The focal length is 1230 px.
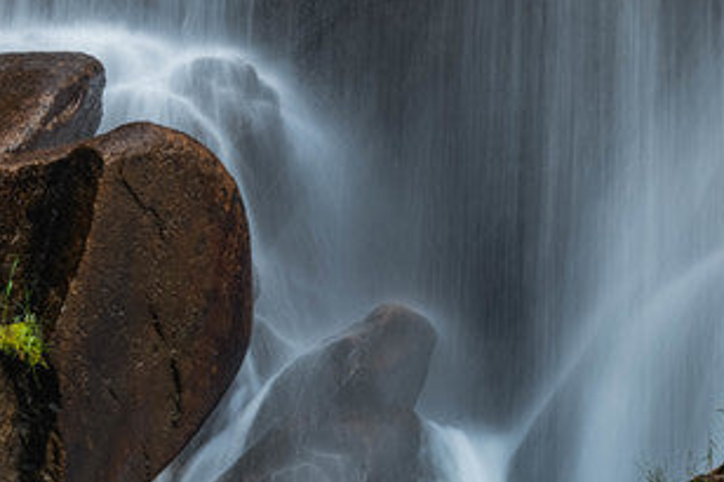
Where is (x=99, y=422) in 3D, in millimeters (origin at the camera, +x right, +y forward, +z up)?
(-2228, 10872, -1568)

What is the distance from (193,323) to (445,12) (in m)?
17.4

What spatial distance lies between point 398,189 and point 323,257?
2.81m

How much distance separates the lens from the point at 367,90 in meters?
26.7

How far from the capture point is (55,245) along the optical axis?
35.9ft

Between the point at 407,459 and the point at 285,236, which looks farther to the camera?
the point at 285,236

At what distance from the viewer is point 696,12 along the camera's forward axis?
2621 cm

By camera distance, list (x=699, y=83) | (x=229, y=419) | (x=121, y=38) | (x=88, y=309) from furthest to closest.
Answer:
(x=699, y=83) → (x=121, y=38) → (x=229, y=419) → (x=88, y=309)

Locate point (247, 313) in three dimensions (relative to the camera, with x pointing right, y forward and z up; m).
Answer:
(-1.09, 12.24, -0.72)

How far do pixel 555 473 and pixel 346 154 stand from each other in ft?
26.0

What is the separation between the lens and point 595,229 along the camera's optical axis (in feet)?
85.7

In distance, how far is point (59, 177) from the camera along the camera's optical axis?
11.1 m

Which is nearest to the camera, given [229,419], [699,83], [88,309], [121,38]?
[88,309]

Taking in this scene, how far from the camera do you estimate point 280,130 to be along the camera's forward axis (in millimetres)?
23057

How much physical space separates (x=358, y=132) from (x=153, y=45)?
5.74m

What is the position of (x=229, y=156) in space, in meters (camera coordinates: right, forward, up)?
(-2.17, 21.18, 1.39)

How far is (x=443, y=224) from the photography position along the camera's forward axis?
26993 millimetres

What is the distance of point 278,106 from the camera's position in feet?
76.4

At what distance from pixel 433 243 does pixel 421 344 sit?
8608 millimetres

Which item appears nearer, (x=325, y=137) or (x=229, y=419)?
(x=229, y=419)

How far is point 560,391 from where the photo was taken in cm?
2366

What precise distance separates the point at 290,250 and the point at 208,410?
12120mm
